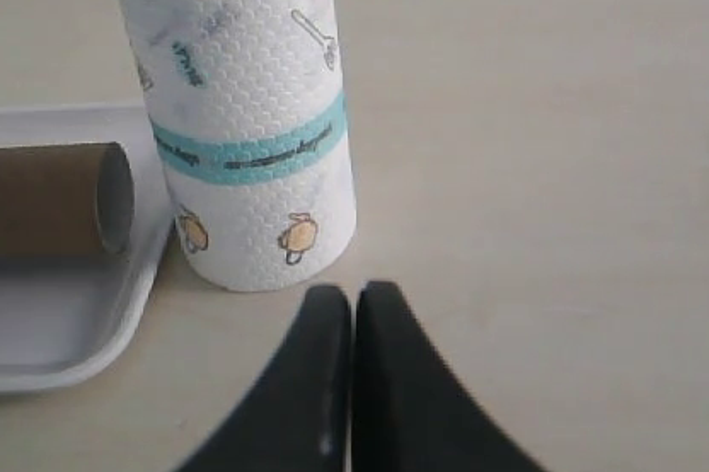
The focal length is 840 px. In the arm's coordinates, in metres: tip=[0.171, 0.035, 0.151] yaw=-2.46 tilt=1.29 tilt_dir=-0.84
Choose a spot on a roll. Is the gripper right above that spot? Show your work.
Roll: at (232, 36)
Spot straight below the gripper: below the image
Error right in the image ≈ -0.050 m
Error up in the image ≈ 0.177 m
Image right, in the arm's axes = (cos(yaw), sin(yaw)) = (cos(-2.46), sin(-2.46)) = (-0.777, -0.630)
Image up, in the arm's axes = (-sin(yaw), cos(yaw)) = (0.630, -0.777)
Move = error right × image right + error up × image up = -0.050 × (-0.777, -0.630) + 0.177 × (0.630, -0.777) = (0.150, -0.106) m
Target = tip + move = (0.171, 0.035) + (0.150, -0.106) = (0.321, -0.071) m
Distance to move = √(0.150² + (-0.106)²) = 0.184 m
Lined up (within 0.02 m)? 0.184 ≥ 0.02, so no
